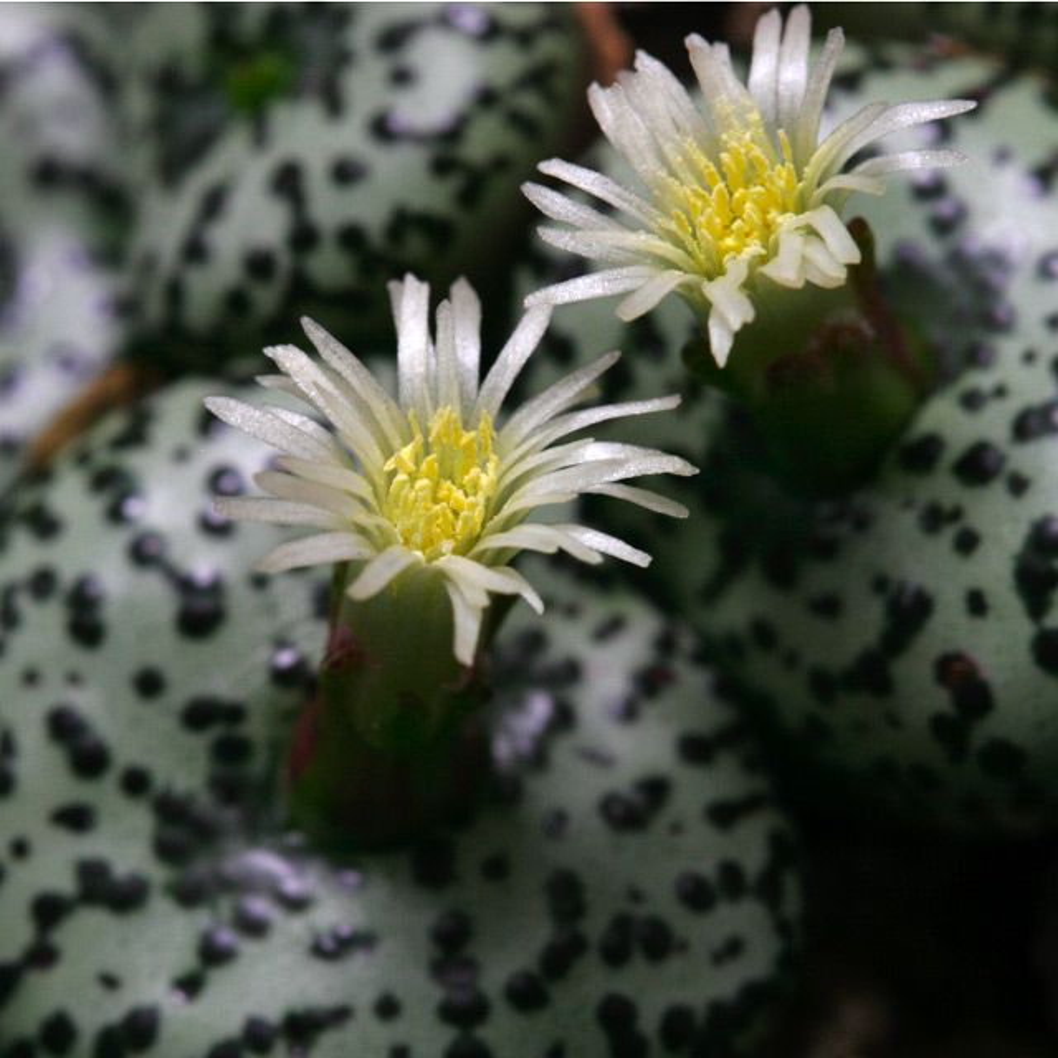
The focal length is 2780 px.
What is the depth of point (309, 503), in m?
0.080
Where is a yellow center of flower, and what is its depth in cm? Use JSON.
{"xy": [442, 485], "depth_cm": 8.2}
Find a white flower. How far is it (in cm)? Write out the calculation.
Position in the image: (437, 458)
Opposite edges: (205, 402), (695, 471)
Size in the image = sqrt((695 - 205)^2 + (471 - 402)^2) = 495 px
Real size ≈ 1.4 cm
Distance from the camera = focal length * real size / size in the image = 2780 * 1.4 / 495 = 7.9 cm
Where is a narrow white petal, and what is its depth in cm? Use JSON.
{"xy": [604, 475], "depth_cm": 8.0}
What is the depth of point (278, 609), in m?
0.094
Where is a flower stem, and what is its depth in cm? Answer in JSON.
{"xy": [387, 723], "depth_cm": 8.5}
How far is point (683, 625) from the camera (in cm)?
9.8
